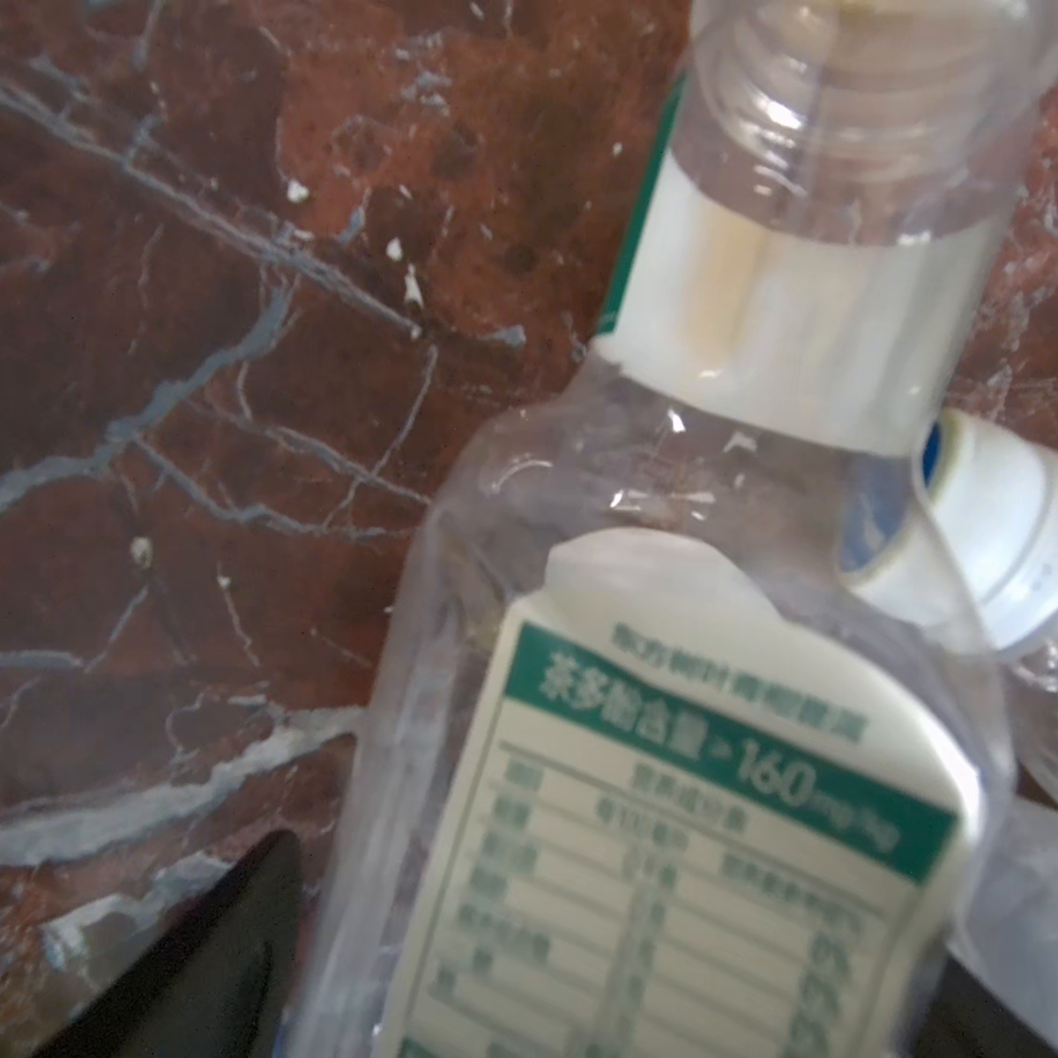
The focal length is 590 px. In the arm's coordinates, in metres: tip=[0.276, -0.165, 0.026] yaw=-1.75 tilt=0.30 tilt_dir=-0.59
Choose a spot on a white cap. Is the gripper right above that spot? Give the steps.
White cap: pixel (1026, 509)
Where the gripper would land: (525, 788)
Offset right in the image ≈ 0.063 m
Offset up in the image ≈ 0.055 m
Image right, in the arm's axes = (cos(yaw), sin(yaw)) = (cos(-1.75), sin(-1.75)) = (-0.178, -0.984)
Image up, in the arm's axes = (-sin(yaw), cos(yaw)) = (0.984, -0.178)
Move = offset right * image right + offset up * image up = 0.063 * (-0.178, -0.984) + 0.055 * (0.984, -0.178) = (0.043, -0.072) m
New position = tip + move = (0.276, -0.165) + (0.043, -0.072) = (0.319, -0.237) m
Length of the move = sqrt(0.043^2 + (-0.072)^2) = 0.084 m
Lined up (within 0.02 m)? 0.084 >= 0.02, so no
